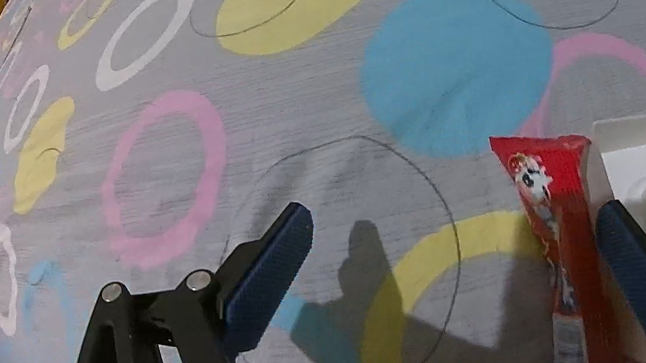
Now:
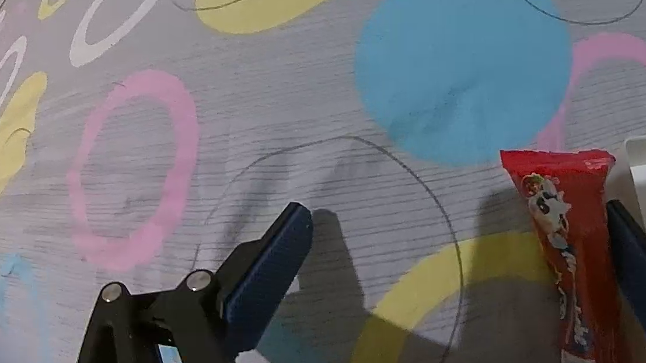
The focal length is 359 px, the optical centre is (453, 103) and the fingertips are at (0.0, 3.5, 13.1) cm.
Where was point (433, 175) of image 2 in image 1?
[431, 166]
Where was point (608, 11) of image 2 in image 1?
[586, 15]
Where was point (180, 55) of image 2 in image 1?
[205, 76]
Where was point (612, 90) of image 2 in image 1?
[590, 83]
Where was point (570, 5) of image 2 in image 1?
[549, 12]
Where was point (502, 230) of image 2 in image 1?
[493, 209]
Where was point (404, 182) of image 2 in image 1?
[406, 172]
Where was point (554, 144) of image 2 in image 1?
[536, 131]
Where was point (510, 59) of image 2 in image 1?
[496, 62]
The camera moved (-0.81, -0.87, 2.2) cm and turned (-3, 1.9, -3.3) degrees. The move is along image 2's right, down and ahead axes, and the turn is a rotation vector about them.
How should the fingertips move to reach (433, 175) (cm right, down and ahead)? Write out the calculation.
Match in image 1: (431, 166)
Lens distortion: small
Without the rotation = (431, 166) rotated by (3, -1.9, 3.3) degrees = (416, 145)
Disparity in y = 145 - 175 = -30 px
Pixels from centre = 145 - 103 = 42 px
Depth = (focal length × move down - pixels from centre × move ahead) / disparity = (359 × (-0.87) - 42 × 2.2) / (-30) = (-312.33 - 92.4) / (-30) = -404.73 / (-30) = 13.5 cm
Right of the camera = (x - centre x) × depth / focal length = (433 - 453) × 13.5 / 359 = -0.8 cm
Down from the camera = (y - centre y) × depth / focal length = (175 - 103) × 13.5 / 359 = 2.7 cm
Offset = (right, down, depth) - fingertips = (-0.8, 2.7, 13.5) - (0.0, 3.5, 13.1) = (-0.8, -0.8, 0.4) cm
Is that point where the fingertips would close? maybe
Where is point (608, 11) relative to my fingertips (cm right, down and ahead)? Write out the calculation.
Match in image 1: (586, 15)
Lens distortion: too large to triangulate
Depth by eye ≈ 17.8 cm
Right of the camera ≈ 8.5 cm
Down from the camera ≈ -5.0 cm
Offset = (right, down, depth) - fingertips = (8.5, -5.0, 17.8) - (0.0, 3.5, 13.1) = (8.5, -8.5, 4.7) cm
Is that point where the fingertips would close? no
